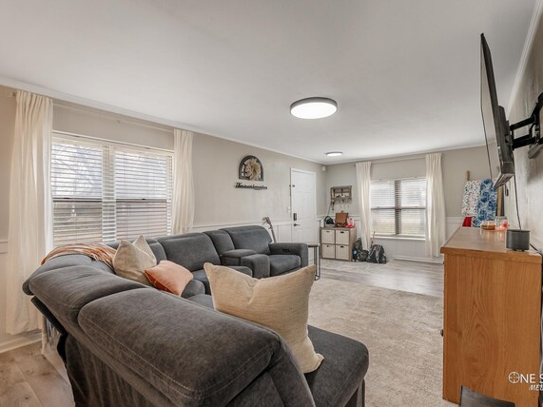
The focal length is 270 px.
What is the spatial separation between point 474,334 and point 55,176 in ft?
12.1

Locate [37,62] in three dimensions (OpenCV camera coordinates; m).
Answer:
(-1.79, -1.08, 2.12)

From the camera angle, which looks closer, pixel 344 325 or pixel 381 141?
pixel 344 325

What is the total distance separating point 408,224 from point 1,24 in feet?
21.1

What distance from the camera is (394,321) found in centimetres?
274

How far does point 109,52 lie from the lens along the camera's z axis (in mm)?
1984

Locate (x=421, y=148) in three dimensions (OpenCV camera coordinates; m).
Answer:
(2.94, -1.07, 5.14)

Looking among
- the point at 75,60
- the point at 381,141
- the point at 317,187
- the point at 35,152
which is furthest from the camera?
the point at 317,187

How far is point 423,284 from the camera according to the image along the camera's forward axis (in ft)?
13.2

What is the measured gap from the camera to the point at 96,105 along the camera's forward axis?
2.93 meters

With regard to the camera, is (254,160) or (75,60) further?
(254,160)

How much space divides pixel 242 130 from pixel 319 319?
2718 mm

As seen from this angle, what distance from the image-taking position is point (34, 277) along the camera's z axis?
4.53 feet

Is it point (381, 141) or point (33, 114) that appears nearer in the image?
point (33, 114)

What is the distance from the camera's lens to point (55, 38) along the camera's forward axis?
182cm

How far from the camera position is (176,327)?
28.4 inches

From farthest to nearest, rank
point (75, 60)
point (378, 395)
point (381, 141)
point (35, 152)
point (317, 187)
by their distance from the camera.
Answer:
point (317, 187) > point (381, 141) > point (35, 152) > point (75, 60) > point (378, 395)

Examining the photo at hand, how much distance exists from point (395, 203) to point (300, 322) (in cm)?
565

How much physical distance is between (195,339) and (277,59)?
1.99m

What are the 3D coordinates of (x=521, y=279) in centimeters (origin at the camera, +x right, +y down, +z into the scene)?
(132, 40, 137)

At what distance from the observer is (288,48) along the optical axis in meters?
1.89

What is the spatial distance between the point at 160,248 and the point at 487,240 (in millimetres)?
3022

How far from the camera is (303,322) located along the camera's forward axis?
3.40 feet
